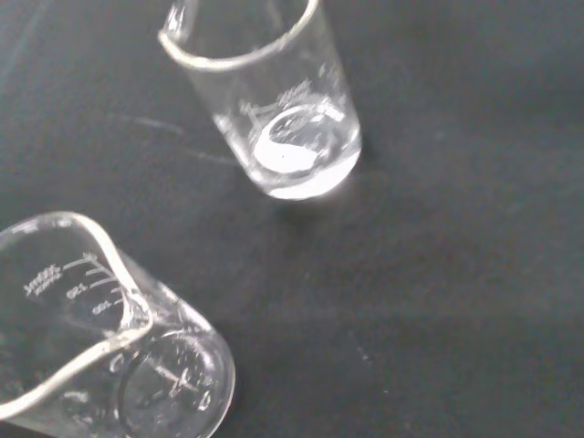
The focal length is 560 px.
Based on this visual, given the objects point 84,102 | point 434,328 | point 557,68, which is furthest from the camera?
point 84,102

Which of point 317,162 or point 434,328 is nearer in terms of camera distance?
point 434,328

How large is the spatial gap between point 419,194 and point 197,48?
0.13 meters

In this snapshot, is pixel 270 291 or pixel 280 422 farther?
pixel 270 291

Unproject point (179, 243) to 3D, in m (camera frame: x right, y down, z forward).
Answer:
(-0.062, 0.012, 0.300)

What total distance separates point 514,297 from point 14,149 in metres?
0.34

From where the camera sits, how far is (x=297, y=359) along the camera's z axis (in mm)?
244

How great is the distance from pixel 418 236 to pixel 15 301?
171mm

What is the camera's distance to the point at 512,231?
0.25 meters

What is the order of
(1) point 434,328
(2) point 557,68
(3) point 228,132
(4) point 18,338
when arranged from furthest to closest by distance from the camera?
(2) point 557,68
(3) point 228,132
(1) point 434,328
(4) point 18,338

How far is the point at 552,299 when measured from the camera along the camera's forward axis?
0.742 feet

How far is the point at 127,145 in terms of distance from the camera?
0.36 metres

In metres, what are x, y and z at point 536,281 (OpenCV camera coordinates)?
(0.100, 0.025, 0.232)

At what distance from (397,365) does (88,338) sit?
5.07 inches

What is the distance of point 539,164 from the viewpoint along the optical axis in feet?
0.86

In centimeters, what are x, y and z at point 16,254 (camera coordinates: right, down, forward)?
(-10.2, 1.3, 20.7)

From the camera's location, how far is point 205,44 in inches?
10.91

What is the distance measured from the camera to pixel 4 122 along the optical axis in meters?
0.41

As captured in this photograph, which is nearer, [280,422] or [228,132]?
[280,422]

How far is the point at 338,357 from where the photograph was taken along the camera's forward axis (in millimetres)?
239

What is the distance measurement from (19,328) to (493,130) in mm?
230

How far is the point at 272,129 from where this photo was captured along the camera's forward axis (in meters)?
0.26

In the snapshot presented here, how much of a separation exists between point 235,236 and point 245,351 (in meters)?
0.06
